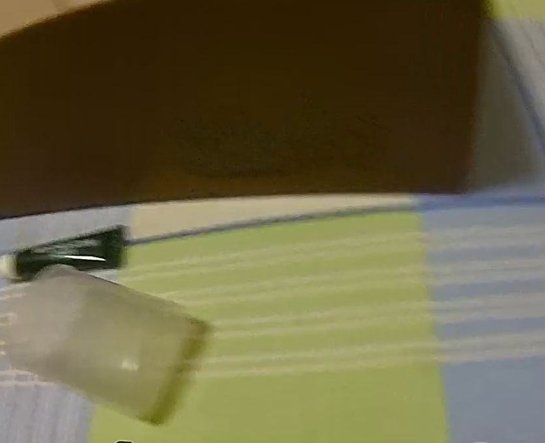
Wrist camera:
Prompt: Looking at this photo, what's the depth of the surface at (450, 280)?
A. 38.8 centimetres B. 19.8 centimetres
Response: B

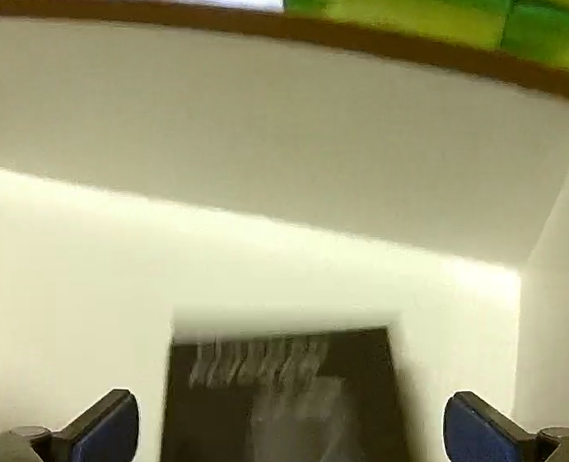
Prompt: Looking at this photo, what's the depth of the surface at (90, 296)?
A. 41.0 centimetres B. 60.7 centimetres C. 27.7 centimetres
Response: C

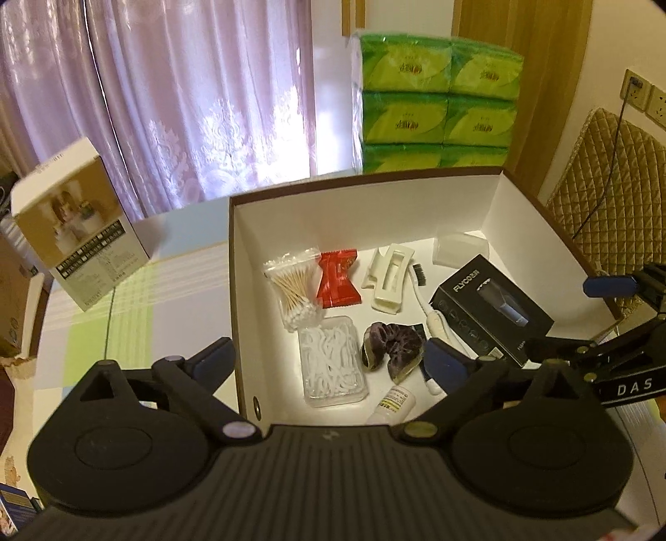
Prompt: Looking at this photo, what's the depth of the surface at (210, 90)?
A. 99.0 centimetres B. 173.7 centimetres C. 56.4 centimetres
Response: A

